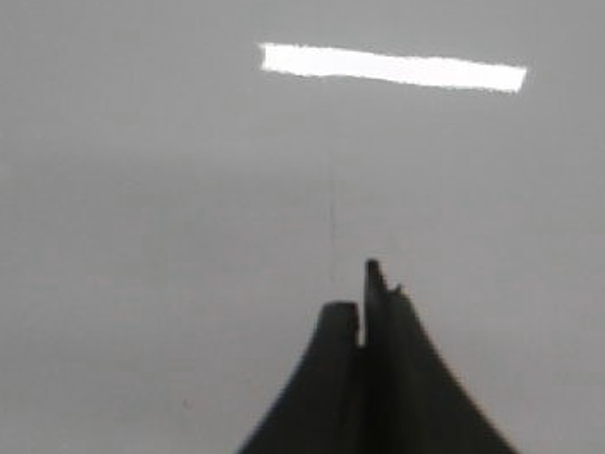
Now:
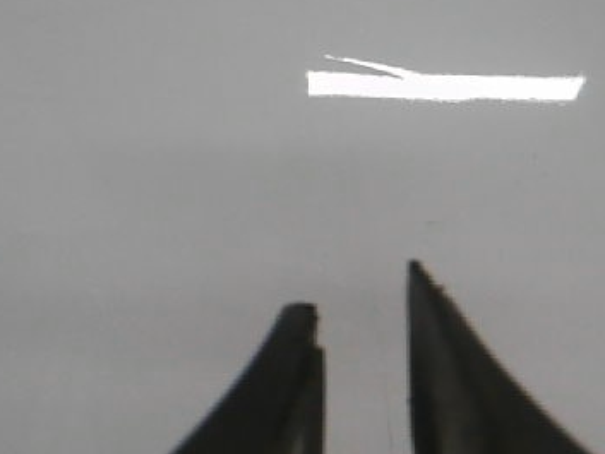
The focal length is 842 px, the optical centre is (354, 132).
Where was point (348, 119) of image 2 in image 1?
out of view
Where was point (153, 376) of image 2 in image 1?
[41, 135]
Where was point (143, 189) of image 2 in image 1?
out of view
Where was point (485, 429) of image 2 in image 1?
on the gripper
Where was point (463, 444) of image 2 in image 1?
on the gripper
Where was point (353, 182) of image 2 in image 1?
out of view
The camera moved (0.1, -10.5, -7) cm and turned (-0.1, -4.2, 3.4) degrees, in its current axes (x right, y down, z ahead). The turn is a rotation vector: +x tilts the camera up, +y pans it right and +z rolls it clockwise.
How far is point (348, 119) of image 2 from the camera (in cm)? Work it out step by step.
Match in image 1: out of view, so can't triangulate
Depth by eye ≈ 38.4 cm
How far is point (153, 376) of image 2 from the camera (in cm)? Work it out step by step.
Match in image 1: (41, 135)
Lens distortion: small
Without the rotation = (41, 135) rotated by (0.1, 4.2, -3.4) degrees = (110, 150)
Disparity in y = 150 − 376 = -226 px
Pixels from centre = 150 − 132 = 18 px
Depth = (focal length × move down − pixels from centre × move ahead) ÷ disparity = (842 × (-10.5) − 18 × (-7)) ÷ (-226) = (-8841 − (-126)) ÷ (-226) = -8715 ÷ (-226) = 38.6 cm
